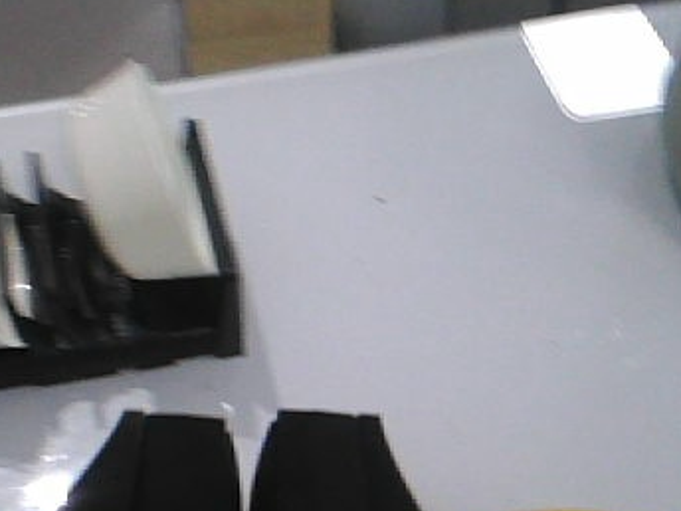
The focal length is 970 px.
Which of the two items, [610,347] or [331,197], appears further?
[331,197]

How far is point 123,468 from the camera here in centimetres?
9.9

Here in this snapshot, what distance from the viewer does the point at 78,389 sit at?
0.55 meters

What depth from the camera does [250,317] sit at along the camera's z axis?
586 mm

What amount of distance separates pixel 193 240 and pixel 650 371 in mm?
281

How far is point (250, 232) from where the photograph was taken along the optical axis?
62.5 cm

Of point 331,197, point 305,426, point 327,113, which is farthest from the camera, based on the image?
point 327,113

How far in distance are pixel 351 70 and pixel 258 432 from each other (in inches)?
11.84

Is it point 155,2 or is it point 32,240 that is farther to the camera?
point 155,2

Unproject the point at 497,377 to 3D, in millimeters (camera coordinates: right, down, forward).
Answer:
(91, 71, 577)

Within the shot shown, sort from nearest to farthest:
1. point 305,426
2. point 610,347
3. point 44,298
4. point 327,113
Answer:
point 305,426 → point 44,298 → point 610,347 → point 327,113

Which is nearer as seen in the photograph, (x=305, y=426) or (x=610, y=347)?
(x=305, y=426)

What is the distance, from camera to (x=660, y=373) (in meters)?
0.59

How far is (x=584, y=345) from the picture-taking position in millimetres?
596

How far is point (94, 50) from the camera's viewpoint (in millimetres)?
1135

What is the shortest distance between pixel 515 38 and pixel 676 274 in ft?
0.75

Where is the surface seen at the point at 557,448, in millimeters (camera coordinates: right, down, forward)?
(119, 107, 552)

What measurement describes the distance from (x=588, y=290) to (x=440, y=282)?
0.299 ft

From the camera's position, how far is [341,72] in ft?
2.36

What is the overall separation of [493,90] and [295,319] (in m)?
0.25

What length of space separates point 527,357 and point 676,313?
101 millimetres

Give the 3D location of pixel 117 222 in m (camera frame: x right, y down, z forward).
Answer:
(-0.113, -0.017, 0.486)

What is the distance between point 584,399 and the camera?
573 mm
